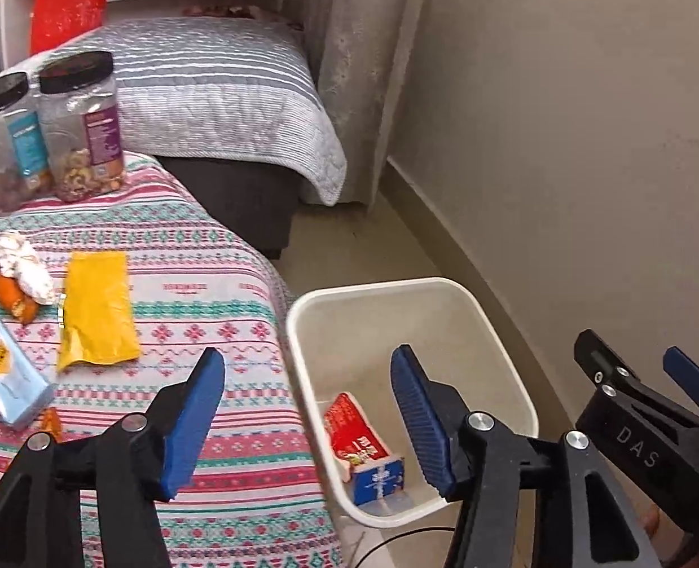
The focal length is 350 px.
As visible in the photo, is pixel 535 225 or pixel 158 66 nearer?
pixel 158 66

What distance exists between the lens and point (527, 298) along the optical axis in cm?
63.0

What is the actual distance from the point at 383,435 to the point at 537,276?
0.404 metres

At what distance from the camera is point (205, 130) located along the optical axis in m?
0.414

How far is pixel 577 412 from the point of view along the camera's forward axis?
53.1 centimetres

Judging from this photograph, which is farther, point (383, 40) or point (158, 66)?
point (383, 40)

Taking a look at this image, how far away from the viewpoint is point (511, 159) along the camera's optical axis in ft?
1.973

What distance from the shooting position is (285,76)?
430 millimetres

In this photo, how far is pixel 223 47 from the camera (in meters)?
0.427

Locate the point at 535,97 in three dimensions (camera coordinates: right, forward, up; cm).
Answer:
(35.7, 51.2, 33.6)

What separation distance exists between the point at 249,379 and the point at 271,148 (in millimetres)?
308

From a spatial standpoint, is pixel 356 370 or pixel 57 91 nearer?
pixel 57 91

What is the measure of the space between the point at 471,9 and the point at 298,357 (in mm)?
778

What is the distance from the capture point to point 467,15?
1.865ft

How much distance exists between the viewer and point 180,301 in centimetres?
28.5

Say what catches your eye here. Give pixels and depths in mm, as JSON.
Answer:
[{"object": "patterned tablecloth", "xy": [213, 290], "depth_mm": 303}, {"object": "white trash bin", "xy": [495, 347], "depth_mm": 358}, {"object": "yellow wrapper", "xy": [96, 309], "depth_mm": 237}, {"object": "grey striped quilt", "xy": [213, 87], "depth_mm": 385}, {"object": "orange peel", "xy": [13, 299], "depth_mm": 207}]

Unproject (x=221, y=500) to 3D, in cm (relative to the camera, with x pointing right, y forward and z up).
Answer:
(-8.3, 19.6, -15.3)

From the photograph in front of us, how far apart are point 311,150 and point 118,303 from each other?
313 millimetres
